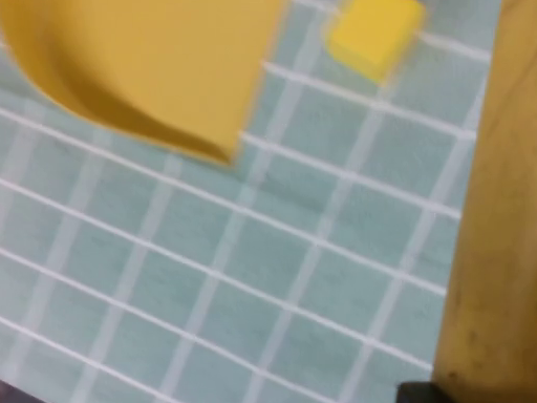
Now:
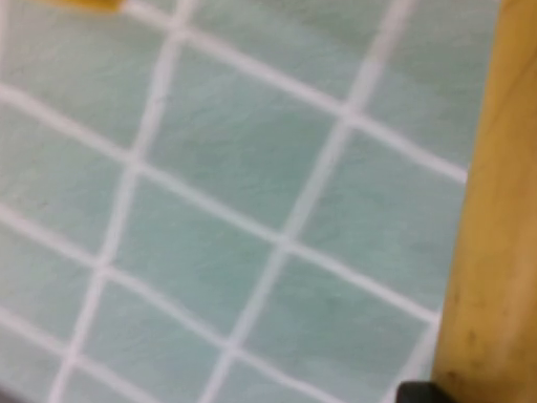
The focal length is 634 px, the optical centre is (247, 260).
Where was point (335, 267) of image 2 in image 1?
[313, 317]
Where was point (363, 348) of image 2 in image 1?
[331, 362]
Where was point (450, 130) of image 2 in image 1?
[359, 244]
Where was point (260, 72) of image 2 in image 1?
[272, 224]
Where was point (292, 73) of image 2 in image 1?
[287, 223]
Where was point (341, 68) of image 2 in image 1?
[309, 220]
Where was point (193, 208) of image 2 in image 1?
[239, 292]
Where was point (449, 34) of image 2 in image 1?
[353, 203]
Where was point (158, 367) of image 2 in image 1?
[217, 393]
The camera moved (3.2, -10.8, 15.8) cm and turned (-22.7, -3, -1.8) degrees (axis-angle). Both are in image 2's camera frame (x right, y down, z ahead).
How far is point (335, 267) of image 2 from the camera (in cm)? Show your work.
In image 1: (313, 317)
Lens distortion: small
Corrected for the turn = (313, 317) rotated by (22.7, 3, 1.8) degrees = (353, 62)
Shift in y = 62 - 267 = -205 px
Pixels from centre = 62 - 260 = -198 px
Depth = (focal length × move down - pixels from centre × move ahead) / shift = (634 × (-10.8) - (-198) × 15.8) / (-205) = (-6847.2 - (-3128.4)) / (-205) = -3718.8 / (-205) = 18.1 cm
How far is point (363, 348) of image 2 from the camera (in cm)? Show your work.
In image 1: (331, 362)
Lens distortion: small
Corrected for the turn = (331, 362) rotated by (22.7, 3, 1.8) degrees = (368, 110)
Shift in y = 110 - 348 = -238 px
Pixels from centre = 110 - 260 = -150 px
Depth = (focal length × move down - pixels from centre × move ahead) / shift = (634 × (-10.8) - (-150) × 15.8) / (-238) = (-6847.2 - (-2370)) / (-238) = -4477.2 / (-238) = 18.8 cm
